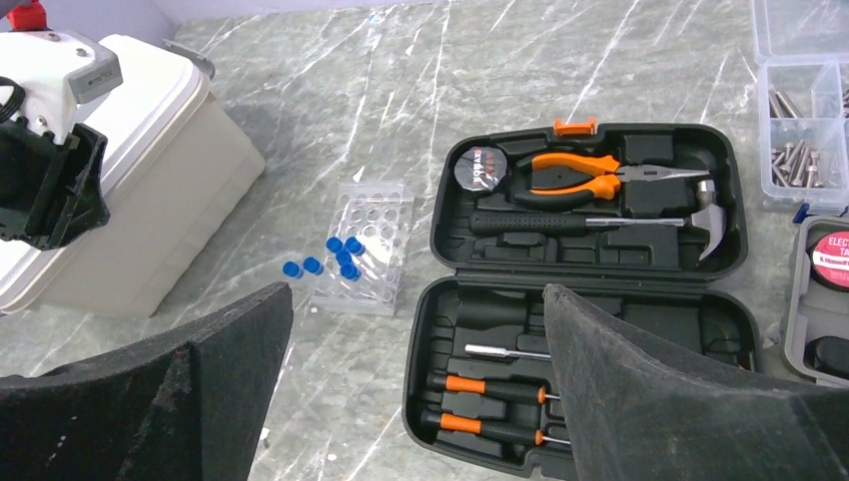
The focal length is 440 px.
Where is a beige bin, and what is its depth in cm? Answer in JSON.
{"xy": [184, 164], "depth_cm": 46.2}
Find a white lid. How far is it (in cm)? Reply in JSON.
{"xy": [142, 104], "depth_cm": 43.6}
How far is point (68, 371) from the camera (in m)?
0.07
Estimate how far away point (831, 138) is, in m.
0.34
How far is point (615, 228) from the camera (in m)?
0.37
